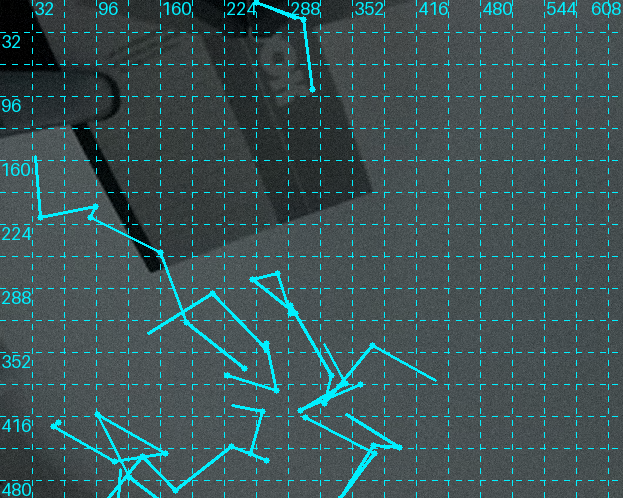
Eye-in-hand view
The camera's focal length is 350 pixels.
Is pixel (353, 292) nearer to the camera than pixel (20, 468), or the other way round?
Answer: Pixel (353, 292).
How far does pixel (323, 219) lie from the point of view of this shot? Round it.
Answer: Roughly 55 centimeters.
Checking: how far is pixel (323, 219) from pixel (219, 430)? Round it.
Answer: Roughly 61 centimeters.
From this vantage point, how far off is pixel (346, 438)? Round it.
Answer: Roughly 70 centimeters.
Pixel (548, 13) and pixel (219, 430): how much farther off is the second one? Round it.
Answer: Roughly 46 centimeters.
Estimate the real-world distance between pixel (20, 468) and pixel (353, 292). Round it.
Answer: Roughly 205 centimeters.
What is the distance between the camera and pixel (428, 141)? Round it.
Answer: Roughly 46 centimeters.
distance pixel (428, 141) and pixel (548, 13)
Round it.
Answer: Roughly 23 centimeters.
